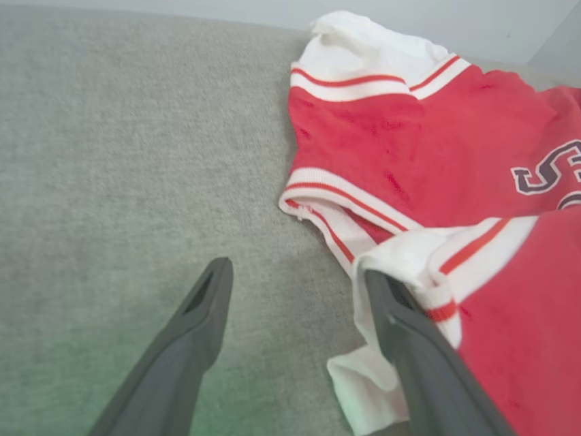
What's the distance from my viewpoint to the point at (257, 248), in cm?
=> 13.7
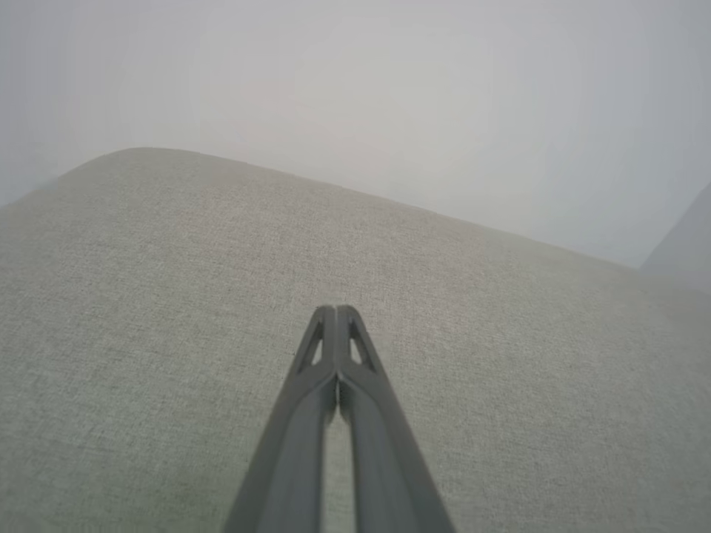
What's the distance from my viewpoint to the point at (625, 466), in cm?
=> 22.3
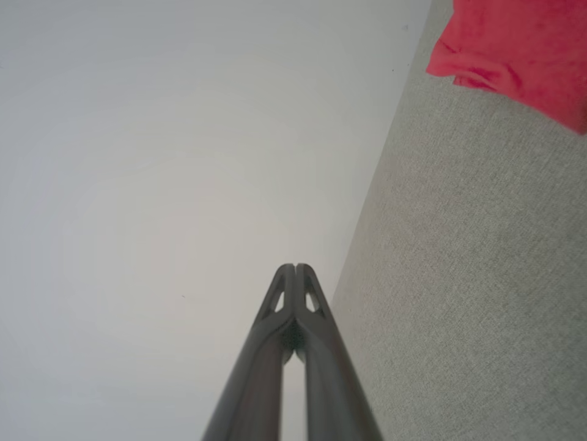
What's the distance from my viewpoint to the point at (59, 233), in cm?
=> 56.9
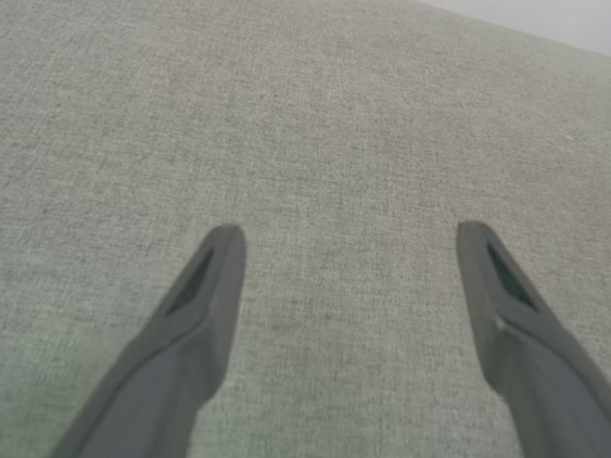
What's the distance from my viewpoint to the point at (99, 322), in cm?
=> 16.1
